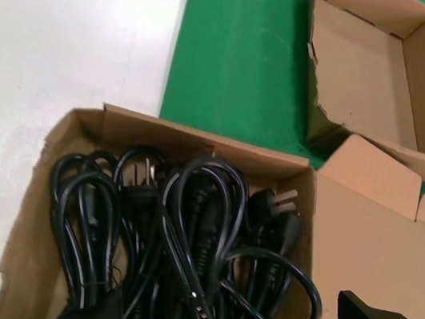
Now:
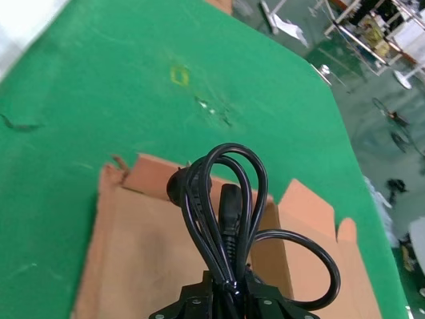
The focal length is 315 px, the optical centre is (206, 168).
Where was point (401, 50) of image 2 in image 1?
out of view
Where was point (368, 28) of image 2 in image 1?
out of view
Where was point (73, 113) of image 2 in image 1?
out of view
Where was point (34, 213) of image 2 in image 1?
[262, 0]
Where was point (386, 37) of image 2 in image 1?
out of view
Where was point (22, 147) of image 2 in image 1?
out of view
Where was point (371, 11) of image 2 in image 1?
out of view
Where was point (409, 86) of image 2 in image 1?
out of view
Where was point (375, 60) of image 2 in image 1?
out of view
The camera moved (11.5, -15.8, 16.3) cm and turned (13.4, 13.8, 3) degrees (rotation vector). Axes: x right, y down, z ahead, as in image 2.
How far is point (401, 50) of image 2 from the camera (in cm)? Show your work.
Match in image 1: out of view, so can't triangulate
Estimated depth ~ 430.8 cm
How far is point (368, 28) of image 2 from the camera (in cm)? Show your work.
Match in image 1: out of view, so can't triangulate
Estimated depth ~ 424.6 cm
